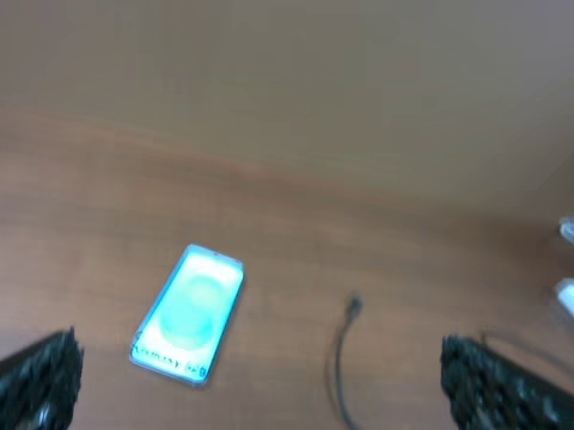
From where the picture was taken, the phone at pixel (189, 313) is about 36.1 cm away.
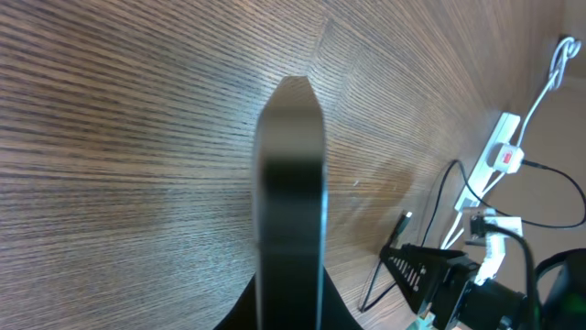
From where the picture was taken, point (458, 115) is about 37.1 cm away.
